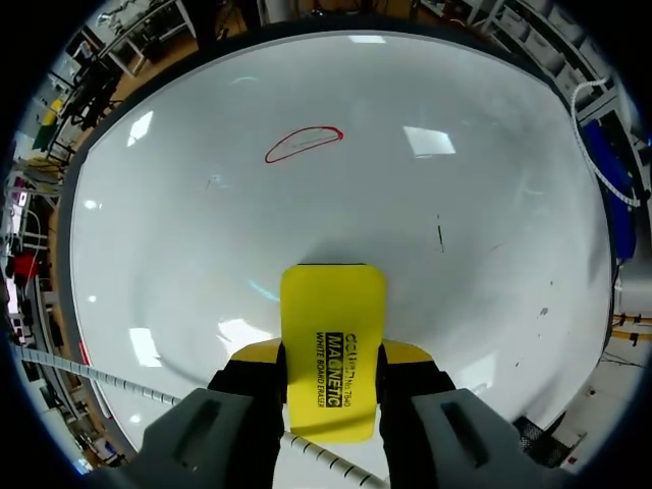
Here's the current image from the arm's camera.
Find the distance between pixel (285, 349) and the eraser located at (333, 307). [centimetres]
3.0 centimetres.
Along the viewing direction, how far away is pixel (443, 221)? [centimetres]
12.5 centimetres.
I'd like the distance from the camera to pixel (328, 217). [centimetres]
12.7 centimetres.
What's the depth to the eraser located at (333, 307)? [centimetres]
8.9 centimetres.
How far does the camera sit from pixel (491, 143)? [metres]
0.130 metres.
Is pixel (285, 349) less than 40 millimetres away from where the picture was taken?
No.
